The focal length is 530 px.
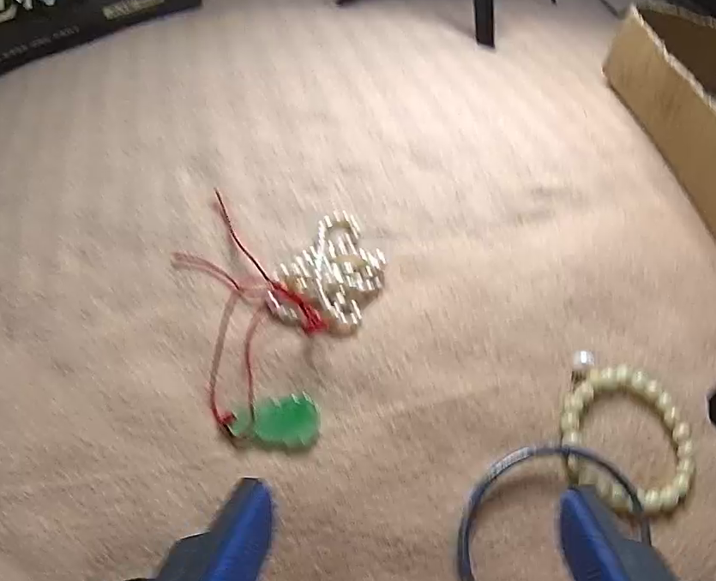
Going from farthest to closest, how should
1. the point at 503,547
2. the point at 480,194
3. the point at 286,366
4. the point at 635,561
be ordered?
the point at 480,194
the point at 286,366
the point at 503,547
the point at 635,561

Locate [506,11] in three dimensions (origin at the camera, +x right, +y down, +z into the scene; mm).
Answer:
(119, -244, 390)

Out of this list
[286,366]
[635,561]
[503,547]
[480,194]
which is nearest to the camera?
[635,561]

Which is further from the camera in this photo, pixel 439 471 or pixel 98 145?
pixel 98 145

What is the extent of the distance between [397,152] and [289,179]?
2.30 inches

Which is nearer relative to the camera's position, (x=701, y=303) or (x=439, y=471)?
(x=439, y=471)

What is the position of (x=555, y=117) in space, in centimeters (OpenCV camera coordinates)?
(11.8, -11.0, 29.5)

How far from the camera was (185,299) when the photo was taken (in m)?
0.206

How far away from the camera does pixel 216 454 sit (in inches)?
6.62

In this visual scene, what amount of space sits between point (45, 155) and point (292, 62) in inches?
6.48

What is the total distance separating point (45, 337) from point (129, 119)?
15.1 cm

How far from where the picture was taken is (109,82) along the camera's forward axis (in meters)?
0.309

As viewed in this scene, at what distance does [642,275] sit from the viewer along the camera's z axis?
225 millimetres

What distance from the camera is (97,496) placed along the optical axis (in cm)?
15.4

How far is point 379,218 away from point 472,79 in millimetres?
142

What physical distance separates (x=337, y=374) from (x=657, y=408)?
0.132 m

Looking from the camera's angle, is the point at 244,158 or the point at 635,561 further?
the point at 244,158

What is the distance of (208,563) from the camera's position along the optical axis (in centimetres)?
7.9

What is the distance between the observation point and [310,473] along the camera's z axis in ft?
0.550

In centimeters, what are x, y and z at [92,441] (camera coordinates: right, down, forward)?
(-9.8, 5.1, 16.6)

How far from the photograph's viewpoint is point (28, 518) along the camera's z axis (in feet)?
0.477

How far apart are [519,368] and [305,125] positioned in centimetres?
17.5

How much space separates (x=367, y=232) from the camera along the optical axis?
236mm
